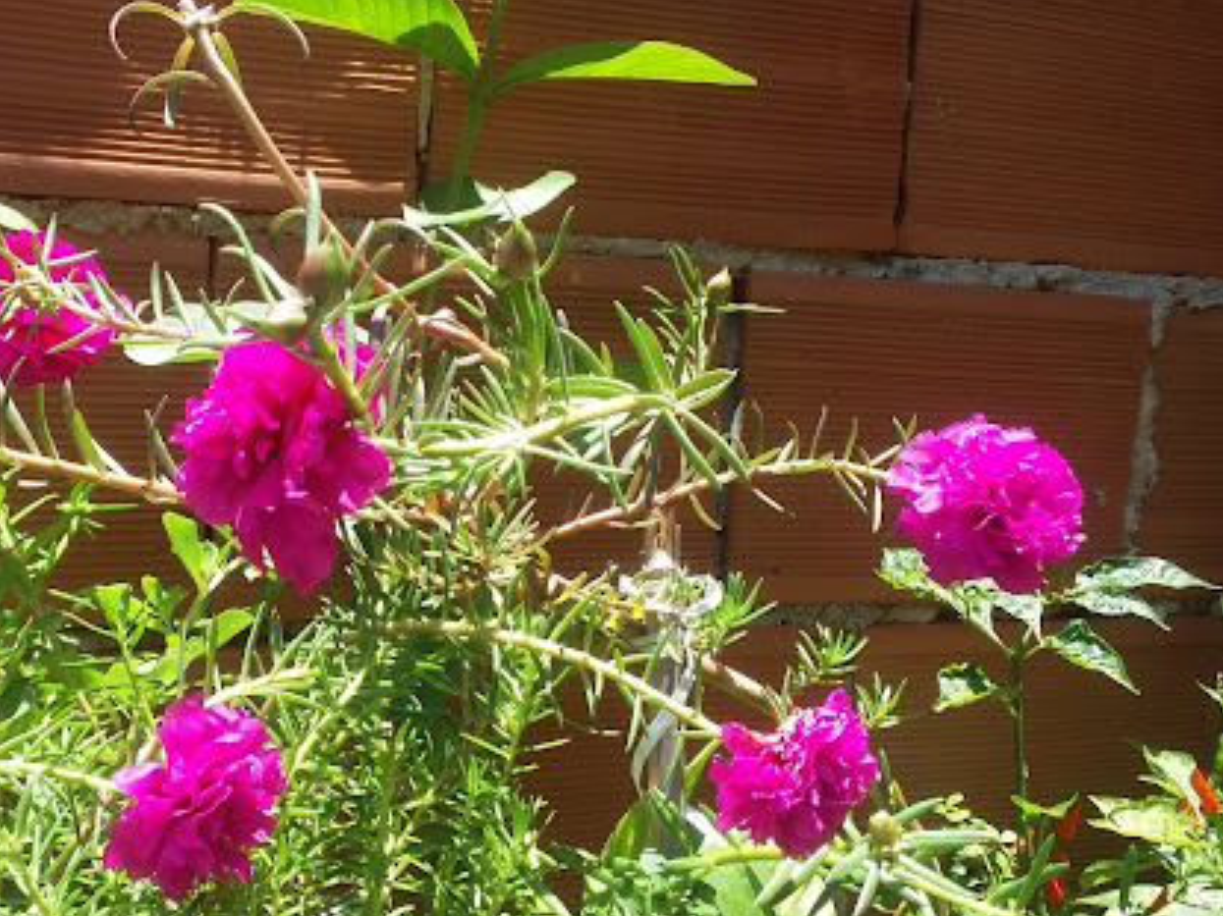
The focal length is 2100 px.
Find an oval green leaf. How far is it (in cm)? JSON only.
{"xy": [623, 66], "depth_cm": 48.1}
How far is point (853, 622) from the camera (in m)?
0.588
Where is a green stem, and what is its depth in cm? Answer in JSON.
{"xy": [558, 658], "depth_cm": 40.0}
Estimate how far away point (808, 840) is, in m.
0.367
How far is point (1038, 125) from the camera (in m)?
0.594
